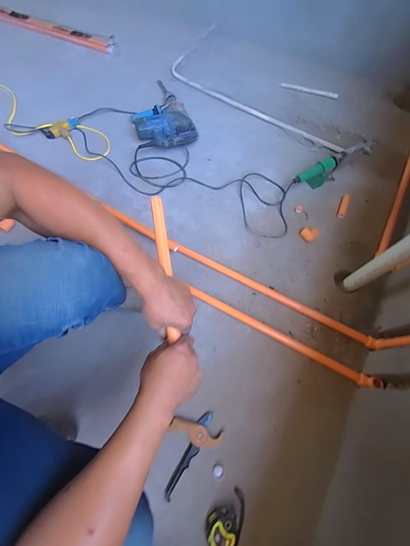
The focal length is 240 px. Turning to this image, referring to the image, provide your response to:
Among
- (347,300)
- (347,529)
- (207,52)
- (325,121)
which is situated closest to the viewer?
(347,529)

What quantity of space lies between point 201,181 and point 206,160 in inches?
5.29

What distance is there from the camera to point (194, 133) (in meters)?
1.04

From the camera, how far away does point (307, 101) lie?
1.27 meters

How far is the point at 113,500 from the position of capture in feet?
0.89

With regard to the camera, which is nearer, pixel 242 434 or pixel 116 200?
pixel 242 434

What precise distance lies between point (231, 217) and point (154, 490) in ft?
2.82

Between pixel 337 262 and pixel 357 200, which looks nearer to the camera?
pixel 337 262

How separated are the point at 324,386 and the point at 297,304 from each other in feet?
0.83

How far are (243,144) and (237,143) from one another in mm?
28

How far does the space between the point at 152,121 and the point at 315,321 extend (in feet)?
3.35

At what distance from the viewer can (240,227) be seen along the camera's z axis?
3.025ft

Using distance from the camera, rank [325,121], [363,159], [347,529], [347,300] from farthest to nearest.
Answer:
[325,121], [363,159], [347,300], [347,529]

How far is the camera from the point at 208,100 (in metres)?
1.24

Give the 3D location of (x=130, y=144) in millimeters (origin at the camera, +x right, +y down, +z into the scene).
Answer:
(-352, -611, 1141)

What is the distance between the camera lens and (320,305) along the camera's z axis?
2.652ft

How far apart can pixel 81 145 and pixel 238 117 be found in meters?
0.74

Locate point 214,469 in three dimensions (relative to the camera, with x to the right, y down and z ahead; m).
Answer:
(0.024, 0.499, 0.611)

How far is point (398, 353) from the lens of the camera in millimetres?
622

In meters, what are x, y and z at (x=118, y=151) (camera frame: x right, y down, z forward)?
(-0.407, -0.569, 1.128)

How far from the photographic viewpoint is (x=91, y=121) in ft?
3.71

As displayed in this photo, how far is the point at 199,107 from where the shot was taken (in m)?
1.22

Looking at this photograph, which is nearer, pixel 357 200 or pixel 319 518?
pixel 319 518
